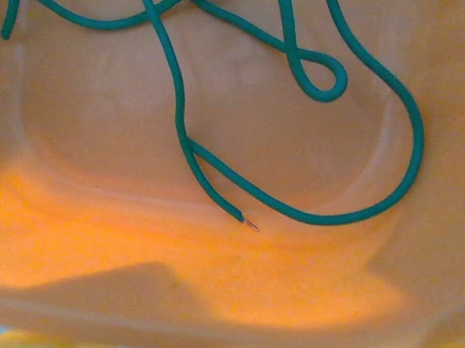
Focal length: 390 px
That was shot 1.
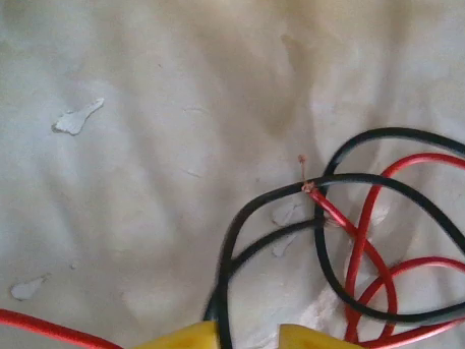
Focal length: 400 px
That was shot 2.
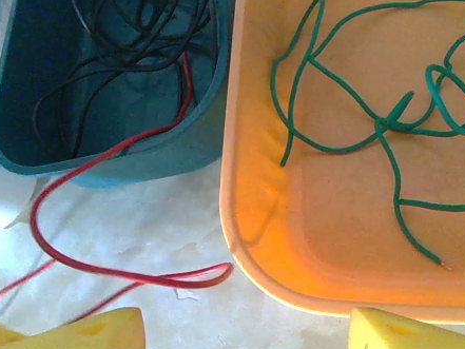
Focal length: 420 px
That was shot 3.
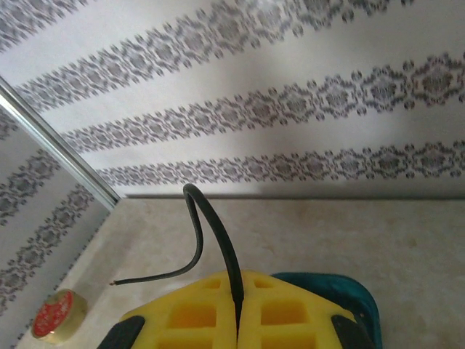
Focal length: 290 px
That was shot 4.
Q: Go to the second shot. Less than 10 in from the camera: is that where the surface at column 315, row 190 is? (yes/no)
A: Yes.
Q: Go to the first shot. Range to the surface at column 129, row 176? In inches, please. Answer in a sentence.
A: The range from the camera to the surface at column 129, row 176 is 5.1 in.
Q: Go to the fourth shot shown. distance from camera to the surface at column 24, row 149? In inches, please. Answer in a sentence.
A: Seen from the camera, the surface at column 24, row 149 lies at a depth of 27.2 in.
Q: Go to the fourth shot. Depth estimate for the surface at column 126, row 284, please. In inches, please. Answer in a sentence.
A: Relative to the camera, the surface at column 126, row 284 sits at a depth of 23.7 in.
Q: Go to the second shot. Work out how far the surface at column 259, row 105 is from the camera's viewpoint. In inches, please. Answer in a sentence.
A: As far as I can tell, the surface at column 259, row 105 is 5.3 in from the camera.
